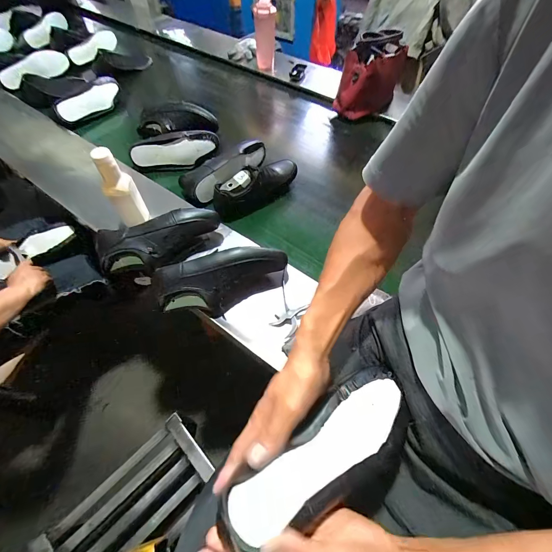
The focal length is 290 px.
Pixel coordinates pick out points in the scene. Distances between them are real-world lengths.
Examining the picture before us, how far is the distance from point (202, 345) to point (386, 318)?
1030 millimetres

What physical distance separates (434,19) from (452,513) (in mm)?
1689

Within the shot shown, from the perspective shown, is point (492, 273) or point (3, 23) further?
point (3, 23)

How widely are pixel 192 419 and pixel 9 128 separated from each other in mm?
1465

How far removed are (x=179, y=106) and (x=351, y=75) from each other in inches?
24.15

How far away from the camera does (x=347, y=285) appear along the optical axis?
0.362 meters

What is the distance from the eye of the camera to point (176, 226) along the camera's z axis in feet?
2.161

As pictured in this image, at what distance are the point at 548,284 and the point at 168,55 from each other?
1.745 m

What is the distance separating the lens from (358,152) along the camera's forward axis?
44.31 inches

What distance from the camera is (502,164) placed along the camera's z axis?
0.701 ft

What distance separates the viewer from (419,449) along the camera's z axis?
36.4 cm

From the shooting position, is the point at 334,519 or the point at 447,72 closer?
the point at 447,72

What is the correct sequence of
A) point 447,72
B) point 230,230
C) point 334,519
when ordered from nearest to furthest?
1. point 447,72
2. point 334,519
3. point 230,230

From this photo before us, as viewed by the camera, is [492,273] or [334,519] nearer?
[492,273]

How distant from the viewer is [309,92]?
125.6 cm

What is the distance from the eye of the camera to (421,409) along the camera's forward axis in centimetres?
35.2

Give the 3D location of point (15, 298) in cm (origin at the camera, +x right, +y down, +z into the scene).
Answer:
(-62.8, 5.4, 70.1)

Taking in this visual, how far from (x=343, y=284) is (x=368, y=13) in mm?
1805

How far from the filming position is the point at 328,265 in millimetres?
382

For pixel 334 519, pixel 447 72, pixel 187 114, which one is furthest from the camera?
pixel 187 114

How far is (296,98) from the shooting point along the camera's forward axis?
1229 millimetres

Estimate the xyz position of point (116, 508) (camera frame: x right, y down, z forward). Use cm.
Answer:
(-46.0, 67.2, 84.0)

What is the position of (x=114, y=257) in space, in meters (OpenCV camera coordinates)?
(-0.360, -0.042, 0.648)
